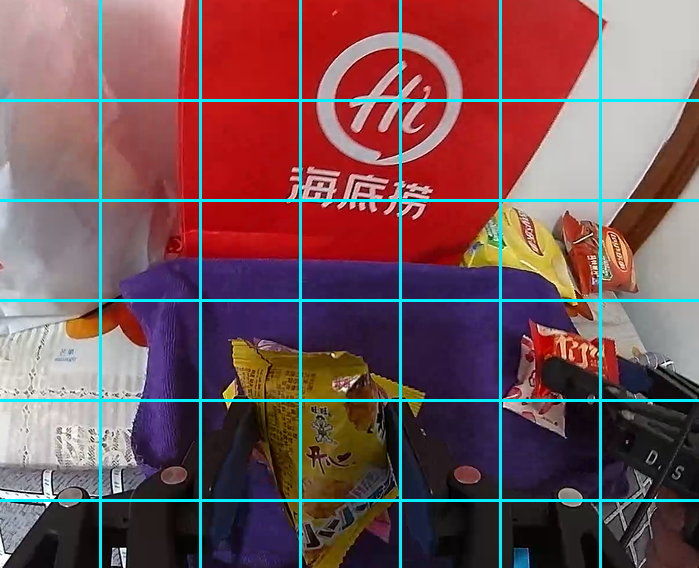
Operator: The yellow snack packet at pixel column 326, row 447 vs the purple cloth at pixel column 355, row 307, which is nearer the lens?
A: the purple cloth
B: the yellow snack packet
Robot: B
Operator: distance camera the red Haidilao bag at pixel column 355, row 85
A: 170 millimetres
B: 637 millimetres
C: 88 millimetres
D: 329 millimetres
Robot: A
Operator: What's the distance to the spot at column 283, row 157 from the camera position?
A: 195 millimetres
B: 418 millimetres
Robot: A
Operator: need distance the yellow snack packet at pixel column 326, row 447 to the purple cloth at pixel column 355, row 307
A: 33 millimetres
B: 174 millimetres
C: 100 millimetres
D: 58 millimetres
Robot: B
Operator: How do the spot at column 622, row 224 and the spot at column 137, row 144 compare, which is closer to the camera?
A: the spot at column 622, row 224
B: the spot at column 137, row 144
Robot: B
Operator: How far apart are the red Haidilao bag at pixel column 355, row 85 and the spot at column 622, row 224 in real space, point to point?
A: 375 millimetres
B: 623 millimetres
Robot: B
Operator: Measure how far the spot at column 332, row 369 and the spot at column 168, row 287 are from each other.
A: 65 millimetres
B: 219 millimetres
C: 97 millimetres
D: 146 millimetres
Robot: D
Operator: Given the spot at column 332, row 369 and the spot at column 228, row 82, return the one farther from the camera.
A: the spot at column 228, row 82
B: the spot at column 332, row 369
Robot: A
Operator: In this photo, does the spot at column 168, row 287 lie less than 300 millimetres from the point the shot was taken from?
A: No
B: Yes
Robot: B
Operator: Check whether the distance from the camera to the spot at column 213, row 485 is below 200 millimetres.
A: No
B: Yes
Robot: B
